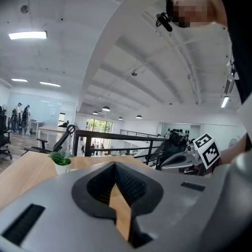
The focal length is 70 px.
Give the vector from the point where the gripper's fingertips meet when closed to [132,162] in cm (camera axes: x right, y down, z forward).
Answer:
(8.7, 36.7, 68.9)

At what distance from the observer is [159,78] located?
2938 millimetres

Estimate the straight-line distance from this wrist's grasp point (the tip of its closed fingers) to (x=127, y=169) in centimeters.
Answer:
2.5

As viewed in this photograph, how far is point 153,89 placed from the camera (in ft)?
15.032

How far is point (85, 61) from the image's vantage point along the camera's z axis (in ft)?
7.726

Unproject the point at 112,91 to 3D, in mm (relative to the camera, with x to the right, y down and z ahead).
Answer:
(-848, -2395, 4778)

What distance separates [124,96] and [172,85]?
3.208m

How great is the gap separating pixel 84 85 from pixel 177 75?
12.476 feet

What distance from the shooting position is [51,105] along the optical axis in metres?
3.283

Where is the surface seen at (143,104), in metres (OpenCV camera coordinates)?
(1.532, -1.938, 6.507)

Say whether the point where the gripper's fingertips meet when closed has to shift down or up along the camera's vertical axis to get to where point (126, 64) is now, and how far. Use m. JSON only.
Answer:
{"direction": "up", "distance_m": 2.737}

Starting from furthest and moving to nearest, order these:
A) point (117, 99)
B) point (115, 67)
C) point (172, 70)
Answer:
point (117, 99) → point (115, 67) → point (172, 70)

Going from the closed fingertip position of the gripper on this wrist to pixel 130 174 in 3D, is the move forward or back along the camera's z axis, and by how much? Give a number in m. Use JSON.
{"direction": "back", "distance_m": 0.032}

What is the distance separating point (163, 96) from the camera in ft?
17.012

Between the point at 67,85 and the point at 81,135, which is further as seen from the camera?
the point at 67,85

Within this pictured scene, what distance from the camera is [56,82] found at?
3095 millimetres

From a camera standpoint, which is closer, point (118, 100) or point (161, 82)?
point (161, 82)

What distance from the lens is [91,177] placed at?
0.059m

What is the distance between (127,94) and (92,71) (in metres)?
4.409

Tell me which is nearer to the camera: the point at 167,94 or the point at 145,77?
the point at 145,77

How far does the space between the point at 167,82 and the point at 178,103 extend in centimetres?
291.1

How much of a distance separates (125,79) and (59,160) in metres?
4.285

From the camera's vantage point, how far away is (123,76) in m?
3.507

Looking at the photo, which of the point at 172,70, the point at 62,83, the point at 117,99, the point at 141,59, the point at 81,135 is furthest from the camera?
the point at 117,99

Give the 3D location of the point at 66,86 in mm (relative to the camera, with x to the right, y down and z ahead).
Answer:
(-4032, -2789, 3836)

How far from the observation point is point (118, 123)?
7.138 metres

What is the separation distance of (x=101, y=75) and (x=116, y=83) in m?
1.032
